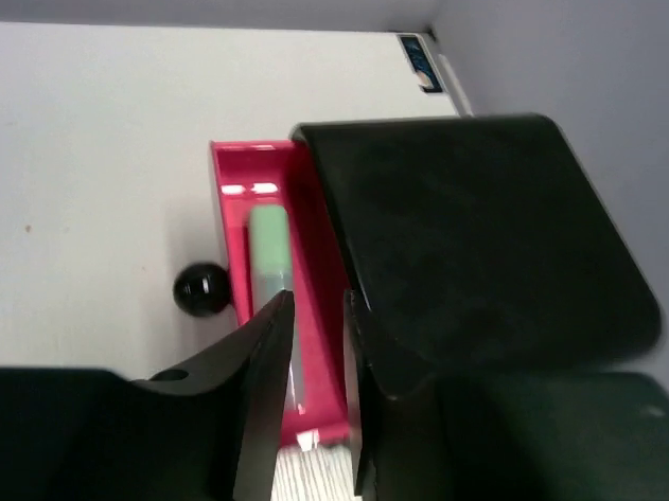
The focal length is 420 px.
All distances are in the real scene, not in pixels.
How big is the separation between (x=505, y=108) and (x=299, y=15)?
30.6cm

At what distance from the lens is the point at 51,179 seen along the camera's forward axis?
1.260 feet

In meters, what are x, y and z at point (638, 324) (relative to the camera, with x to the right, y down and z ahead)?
(0.183, 0.045, 0.245)

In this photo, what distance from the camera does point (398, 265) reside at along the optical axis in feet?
0.724

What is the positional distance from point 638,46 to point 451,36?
0.268 meters

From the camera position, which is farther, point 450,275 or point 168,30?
point 168,30

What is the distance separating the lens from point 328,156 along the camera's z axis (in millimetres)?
242

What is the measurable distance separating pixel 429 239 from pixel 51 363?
0.994ft

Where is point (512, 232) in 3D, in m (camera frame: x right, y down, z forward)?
(0.108, -0.011, 0.250)

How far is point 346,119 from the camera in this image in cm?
51.4

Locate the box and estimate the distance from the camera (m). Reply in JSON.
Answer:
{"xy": [473, 238], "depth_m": 0.241}

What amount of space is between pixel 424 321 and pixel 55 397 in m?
0.192

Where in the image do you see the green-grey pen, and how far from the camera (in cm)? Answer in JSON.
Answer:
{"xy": [268, 244], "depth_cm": 24.6}

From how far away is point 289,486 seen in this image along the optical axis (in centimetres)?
32.6

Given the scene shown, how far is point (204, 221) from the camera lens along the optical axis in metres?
0.405

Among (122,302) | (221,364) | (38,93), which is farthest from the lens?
(38,93)

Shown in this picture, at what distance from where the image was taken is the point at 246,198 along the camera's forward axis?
10.64 inches

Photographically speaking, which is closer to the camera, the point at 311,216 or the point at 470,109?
the point at 311,216

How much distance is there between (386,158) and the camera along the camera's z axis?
0.253m
